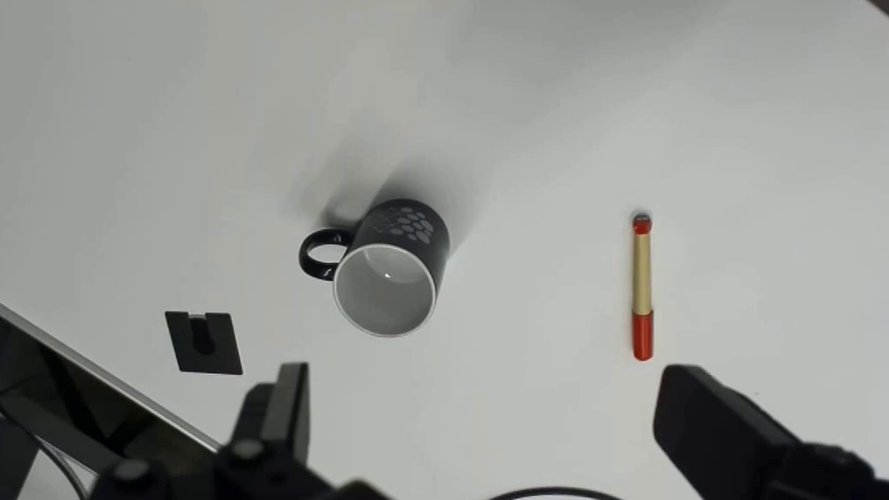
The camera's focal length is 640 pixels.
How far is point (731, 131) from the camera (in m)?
0.48
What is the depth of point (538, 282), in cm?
57.3
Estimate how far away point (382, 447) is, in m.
0.71
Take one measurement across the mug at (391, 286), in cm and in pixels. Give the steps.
True span ≈ 9.9 cm
Edge pixels: (362, 220), (411, 331)
Span in pixels = √((411 − 362)² + (331 − 220)²) = 121 px
